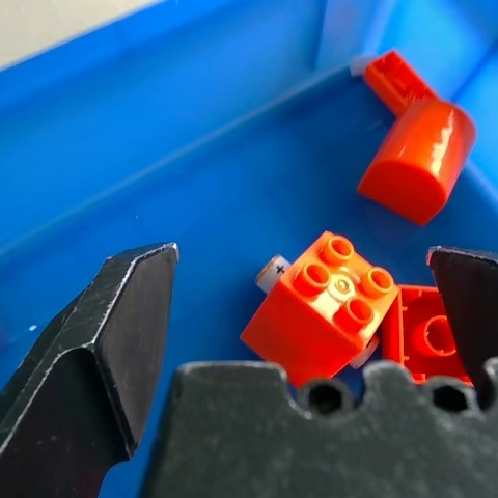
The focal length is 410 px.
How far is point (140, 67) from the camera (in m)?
0.115
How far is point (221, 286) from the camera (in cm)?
15.3
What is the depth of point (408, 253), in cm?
16.0
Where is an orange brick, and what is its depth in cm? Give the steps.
Location: (319, 306)
Opposite edges: (277, 277), (365, 348)
Apparent size = √((365 - 277)² + (348 - 277)²) = 113 px
True size ≈ 3.2 cm
Depth = focal length · true size / apparent size = 410 · 3.2 / 113 = 11.6 cm
